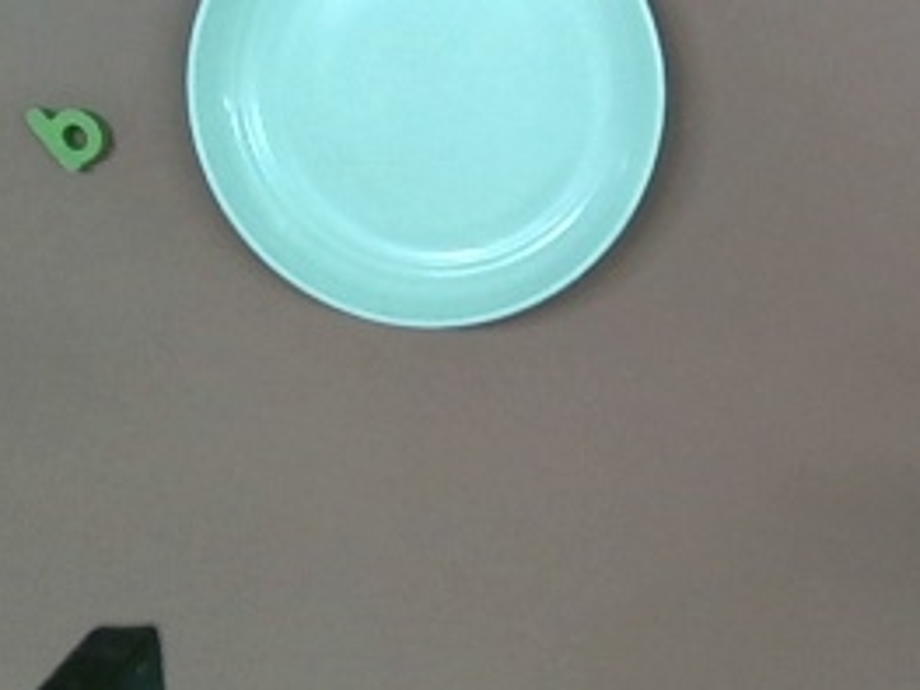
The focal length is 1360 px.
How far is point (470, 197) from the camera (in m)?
0.590
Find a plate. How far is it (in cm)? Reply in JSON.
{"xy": [425, 54], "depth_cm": 58.1}
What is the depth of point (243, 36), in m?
0.573
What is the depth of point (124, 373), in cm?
60.9
